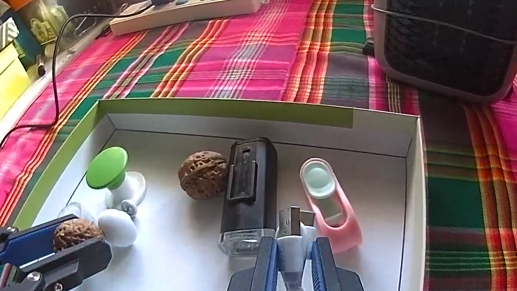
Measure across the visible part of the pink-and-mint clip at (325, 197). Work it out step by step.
Real size ≈ 5.0 cm
Endpoints: (310, 158), (347, 249)
Size in pixels = √((347 − 310)² + (249 − 158)²) = 98 px
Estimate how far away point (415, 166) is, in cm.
14.4
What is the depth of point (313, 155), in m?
0.19
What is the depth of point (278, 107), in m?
0.17
